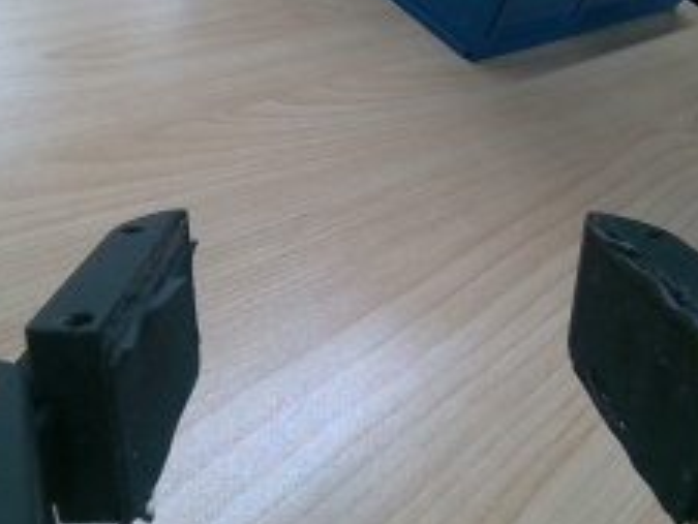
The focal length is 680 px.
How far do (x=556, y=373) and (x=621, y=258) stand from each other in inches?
5.62

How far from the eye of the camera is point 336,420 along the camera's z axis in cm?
19.1

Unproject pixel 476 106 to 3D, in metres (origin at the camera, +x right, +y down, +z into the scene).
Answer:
(0.061, -0.075, 0.325)

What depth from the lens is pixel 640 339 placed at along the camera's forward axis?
3.50 inches

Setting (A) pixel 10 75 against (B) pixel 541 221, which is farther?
(B) pixel 541 221

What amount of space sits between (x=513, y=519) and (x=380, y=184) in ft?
0.439

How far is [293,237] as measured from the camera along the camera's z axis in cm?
23.3

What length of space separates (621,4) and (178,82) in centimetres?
30.2

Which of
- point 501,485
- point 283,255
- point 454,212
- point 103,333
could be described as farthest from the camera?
point 454,212

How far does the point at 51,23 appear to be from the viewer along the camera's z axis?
0.273m

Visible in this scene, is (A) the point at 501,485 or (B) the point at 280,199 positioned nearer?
(A) the point at 501,485

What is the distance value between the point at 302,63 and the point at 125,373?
0.829 ft

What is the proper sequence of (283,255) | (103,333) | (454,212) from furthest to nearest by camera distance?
(454,212)
(283,255)
(103,333)

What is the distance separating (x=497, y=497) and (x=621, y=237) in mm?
116

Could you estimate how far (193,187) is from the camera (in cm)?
23.6

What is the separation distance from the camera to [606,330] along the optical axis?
98 mm

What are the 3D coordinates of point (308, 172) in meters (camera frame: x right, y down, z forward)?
(-0.015, -0.034, 0.258)

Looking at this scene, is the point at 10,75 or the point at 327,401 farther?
the point at 10,75

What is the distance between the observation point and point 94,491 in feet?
0.251

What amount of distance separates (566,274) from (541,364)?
0.049 meters

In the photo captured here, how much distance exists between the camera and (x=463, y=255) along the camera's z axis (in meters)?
0.252

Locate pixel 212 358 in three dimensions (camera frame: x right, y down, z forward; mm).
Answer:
(-39, 28, 193)

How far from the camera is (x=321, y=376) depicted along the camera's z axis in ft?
0.652
